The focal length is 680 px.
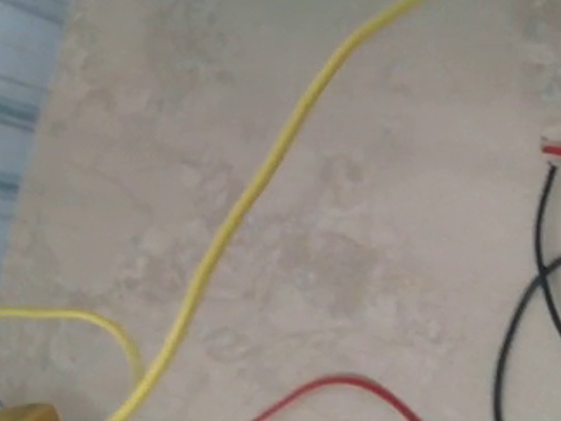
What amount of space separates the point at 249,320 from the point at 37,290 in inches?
10.76

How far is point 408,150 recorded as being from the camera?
1.114ft

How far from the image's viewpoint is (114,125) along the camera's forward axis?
21.78 inches

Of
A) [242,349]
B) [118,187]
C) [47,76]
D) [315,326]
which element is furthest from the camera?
[47,76]

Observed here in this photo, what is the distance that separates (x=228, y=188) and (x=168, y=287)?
0.269ft

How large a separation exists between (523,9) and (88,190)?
0.381 meters

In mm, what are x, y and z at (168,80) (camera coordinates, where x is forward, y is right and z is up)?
(508, -83, 97)

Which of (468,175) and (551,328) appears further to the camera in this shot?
(468,175)

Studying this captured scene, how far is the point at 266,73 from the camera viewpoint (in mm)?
428

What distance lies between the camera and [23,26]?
69.8 centimetres

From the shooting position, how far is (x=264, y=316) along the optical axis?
1.286 feet

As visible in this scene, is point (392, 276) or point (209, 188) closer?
point (392, 276)

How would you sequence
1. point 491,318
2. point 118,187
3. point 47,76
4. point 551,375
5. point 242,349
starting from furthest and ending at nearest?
point 47,76, point 118,187, point 242,349, point 491,318, point 551,375

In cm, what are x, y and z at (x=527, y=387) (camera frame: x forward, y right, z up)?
(27.5, 10.2, -7.3)

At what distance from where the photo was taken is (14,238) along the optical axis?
0.649m

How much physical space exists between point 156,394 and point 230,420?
0.248 feet

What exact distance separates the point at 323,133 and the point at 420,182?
0.075m

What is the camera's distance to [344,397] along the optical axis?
13.47 inches

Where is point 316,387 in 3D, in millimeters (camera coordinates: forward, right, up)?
(355, 19, -92)

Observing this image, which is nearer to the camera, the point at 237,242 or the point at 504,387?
the point at 504,387

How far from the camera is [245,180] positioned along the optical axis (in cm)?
42.5

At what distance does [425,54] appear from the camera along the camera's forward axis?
342 mm

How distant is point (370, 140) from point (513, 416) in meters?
0.155
